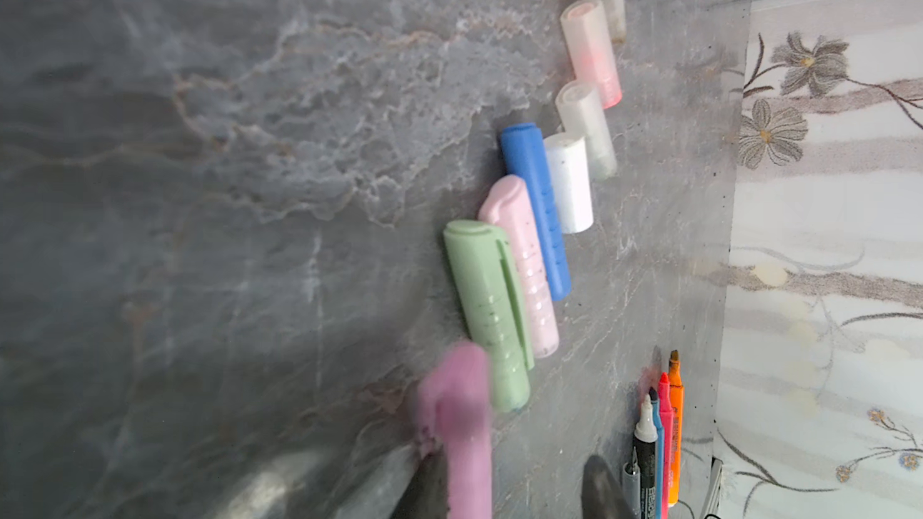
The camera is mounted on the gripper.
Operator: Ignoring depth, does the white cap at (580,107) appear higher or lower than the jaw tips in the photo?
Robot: higher
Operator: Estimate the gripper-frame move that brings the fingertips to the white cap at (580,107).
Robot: right by 24 mm, up by 58 mm, forward by 88 mm
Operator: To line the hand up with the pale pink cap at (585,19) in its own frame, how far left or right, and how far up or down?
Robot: right by 25 mm, up by 84 mm
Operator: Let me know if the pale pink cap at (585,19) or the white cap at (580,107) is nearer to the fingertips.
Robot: white cap
